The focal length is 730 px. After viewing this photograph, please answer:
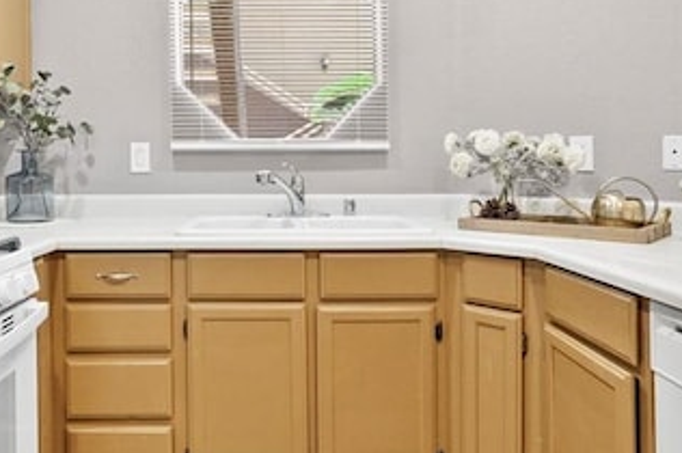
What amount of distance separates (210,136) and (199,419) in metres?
1.10

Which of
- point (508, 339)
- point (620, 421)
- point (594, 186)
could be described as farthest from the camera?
point (594, 186)

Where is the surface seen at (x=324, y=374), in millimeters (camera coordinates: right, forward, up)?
(-53, 2197, -441)

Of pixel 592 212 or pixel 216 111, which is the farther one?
pixel 216 111

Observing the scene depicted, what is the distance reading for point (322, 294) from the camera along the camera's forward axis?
219 cm

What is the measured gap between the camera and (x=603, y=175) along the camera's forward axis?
8.28 feet

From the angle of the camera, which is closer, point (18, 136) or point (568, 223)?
point (568, 223)

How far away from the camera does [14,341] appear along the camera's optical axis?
155 centimetres

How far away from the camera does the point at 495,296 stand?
6.90 feet

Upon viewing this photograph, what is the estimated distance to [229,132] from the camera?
2.78 meters

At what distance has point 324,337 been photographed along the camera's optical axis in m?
2.19

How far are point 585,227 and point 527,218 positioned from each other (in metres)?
0.22

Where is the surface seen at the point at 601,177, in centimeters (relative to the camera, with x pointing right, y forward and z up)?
(87, 253, 17)

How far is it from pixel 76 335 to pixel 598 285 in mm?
1455

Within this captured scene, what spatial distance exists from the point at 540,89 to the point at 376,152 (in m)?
0.63

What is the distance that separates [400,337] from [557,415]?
0.51 metres

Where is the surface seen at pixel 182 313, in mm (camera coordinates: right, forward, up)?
(-481, 2169, -262)

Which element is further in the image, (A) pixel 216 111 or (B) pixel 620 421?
(A) pixel 216 111

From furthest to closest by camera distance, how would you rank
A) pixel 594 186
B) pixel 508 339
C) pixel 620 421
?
pixel 594 186 > pixel 508 339 > pixel 620 421

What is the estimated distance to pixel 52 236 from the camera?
2.11 meters

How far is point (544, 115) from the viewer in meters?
2.63

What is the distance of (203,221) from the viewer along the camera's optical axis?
2589 mm

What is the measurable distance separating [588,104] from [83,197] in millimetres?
1866
